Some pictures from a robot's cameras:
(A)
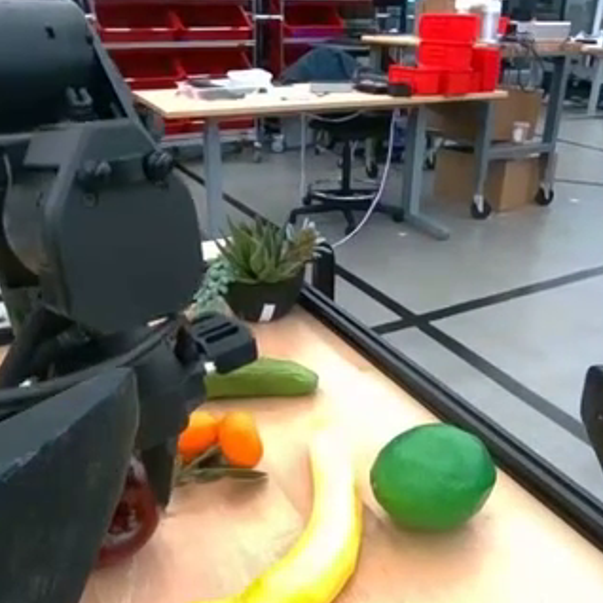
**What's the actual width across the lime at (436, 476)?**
For the lime at (436, 476), the width is 78 mm.

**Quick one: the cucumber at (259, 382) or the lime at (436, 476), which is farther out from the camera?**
Of the lime at (436, 476) and the cucumber at (259, 382), the more distant from the viewpoint is the cucumber.

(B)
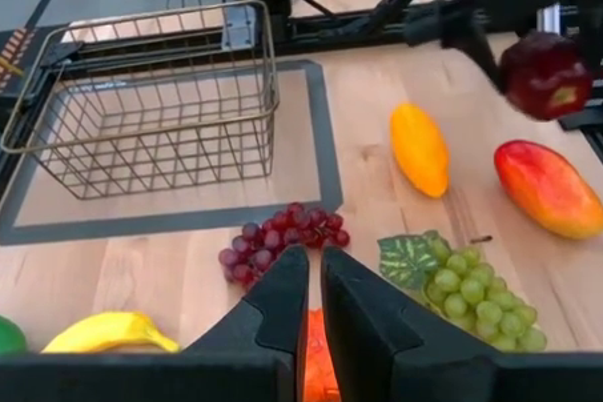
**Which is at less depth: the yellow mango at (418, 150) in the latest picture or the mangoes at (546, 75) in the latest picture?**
Of the yellow mango at (418, 150) in the latest picture and the mangoes at (546, 75) in the latest picture, the camera is closer to the mangoes.

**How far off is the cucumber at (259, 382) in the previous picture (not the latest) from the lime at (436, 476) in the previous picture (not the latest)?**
As the crow flies, the lime at (436, 476) in the previous picture (not the latest) to the cucumber at (259, 382) in the previous picture (not the latest) is 202 mm.

